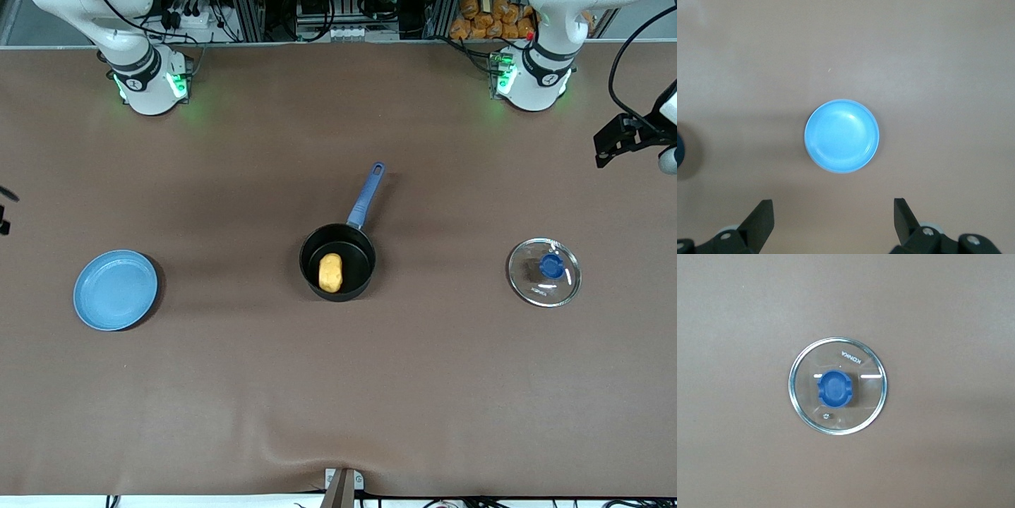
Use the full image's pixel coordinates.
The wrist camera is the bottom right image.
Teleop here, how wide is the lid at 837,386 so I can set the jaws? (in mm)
173 mm
